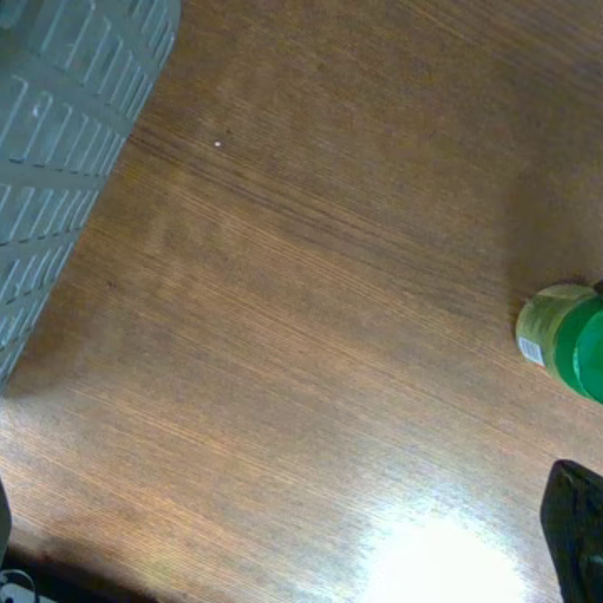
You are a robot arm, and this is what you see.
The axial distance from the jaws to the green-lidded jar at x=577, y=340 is 19.7 cm.
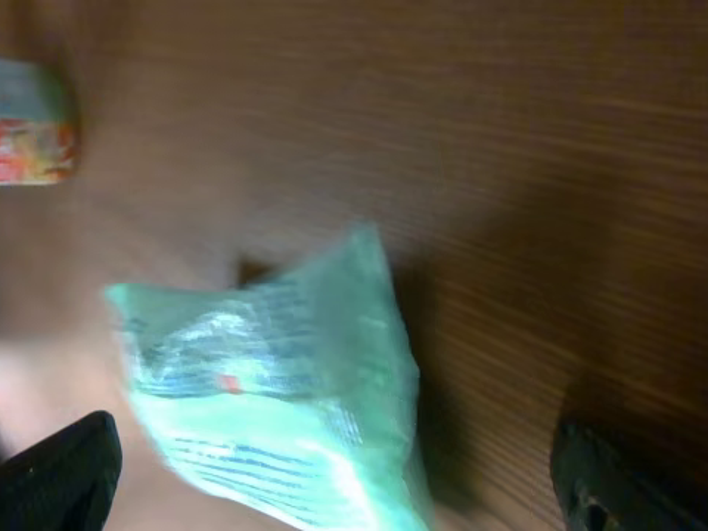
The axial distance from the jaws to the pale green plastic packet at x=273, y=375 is 3.2 cm.
